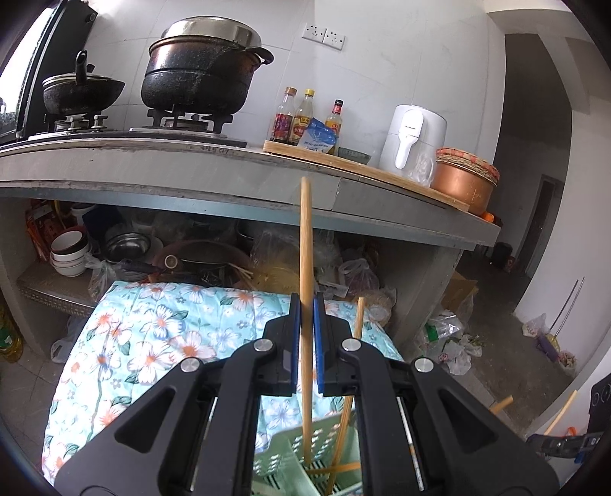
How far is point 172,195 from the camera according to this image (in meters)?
0.303

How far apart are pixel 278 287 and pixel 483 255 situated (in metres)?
4.587

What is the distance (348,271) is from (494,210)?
4.765 meters

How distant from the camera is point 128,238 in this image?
1.928ft

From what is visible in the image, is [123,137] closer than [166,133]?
Yes

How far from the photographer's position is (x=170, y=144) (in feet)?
0.884

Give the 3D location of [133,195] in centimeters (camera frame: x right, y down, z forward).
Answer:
(-27.7, -7.5, 29.4)

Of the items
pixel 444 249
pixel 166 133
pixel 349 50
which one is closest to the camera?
pixel 166 133

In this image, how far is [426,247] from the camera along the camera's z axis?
0.629 metres

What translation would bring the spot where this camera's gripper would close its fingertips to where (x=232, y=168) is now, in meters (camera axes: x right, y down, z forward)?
(-0.106, -0.140, 0.181)

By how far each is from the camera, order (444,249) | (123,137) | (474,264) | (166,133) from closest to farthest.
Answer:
(123,137), (166,133), (444,249), (474,264)

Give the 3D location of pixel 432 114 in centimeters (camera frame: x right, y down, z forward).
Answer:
(45.1, -46.6, 66.9)

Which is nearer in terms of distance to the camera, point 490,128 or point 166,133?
point 166,133

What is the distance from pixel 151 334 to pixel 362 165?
0.437m

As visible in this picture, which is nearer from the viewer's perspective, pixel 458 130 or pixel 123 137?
pixel 123 137

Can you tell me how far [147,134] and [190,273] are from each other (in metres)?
0.337

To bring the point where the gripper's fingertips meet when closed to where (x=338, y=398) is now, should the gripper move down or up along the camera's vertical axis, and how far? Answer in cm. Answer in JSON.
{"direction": "down", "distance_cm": 19.2}

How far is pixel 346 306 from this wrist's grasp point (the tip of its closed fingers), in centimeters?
39.0

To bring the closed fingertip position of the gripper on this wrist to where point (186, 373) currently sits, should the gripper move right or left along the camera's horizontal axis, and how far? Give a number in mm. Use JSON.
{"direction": "left", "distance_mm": 40}

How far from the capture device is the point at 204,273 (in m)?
0.547

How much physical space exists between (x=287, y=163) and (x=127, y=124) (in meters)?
0.821

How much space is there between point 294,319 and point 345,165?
1.032ft

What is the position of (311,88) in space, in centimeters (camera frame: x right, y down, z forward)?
(1.4, -60.4, 77.4)

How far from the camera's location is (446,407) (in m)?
0.052

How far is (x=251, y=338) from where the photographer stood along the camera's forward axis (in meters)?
0.344

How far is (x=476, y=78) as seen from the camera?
35.43 inches

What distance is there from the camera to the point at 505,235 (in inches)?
134.87
